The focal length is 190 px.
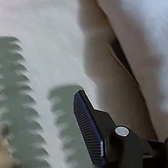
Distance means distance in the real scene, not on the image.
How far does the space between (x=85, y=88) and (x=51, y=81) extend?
4.5cm

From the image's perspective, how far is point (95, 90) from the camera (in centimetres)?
24.9

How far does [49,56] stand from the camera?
258 mm

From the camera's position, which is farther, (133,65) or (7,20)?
(7,20)

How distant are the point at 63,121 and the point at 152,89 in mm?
107

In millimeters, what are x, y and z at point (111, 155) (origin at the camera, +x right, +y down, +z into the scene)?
(13, 31, 77)

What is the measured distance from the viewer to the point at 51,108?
22.5cm

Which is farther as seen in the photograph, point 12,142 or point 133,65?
point 133,65

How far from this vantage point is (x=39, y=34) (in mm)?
270

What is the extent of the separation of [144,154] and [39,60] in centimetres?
20.5

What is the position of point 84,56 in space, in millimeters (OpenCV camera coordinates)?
(1, -39, 268)

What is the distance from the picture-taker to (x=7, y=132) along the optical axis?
0.672ft

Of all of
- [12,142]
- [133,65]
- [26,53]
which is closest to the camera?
[12,142]

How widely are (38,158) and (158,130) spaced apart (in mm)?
132

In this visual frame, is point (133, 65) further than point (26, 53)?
No

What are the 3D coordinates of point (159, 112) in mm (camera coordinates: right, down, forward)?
(79, 31, 184)

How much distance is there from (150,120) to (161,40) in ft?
0.35

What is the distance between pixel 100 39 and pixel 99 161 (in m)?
0.23

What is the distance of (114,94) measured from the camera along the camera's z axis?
0.25m

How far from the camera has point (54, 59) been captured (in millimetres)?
257

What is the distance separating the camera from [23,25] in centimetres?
27.4

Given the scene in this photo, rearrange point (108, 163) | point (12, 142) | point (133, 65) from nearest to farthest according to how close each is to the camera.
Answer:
point (108, 163), point (12, 142), point (133, 65)

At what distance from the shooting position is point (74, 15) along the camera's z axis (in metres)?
0.29
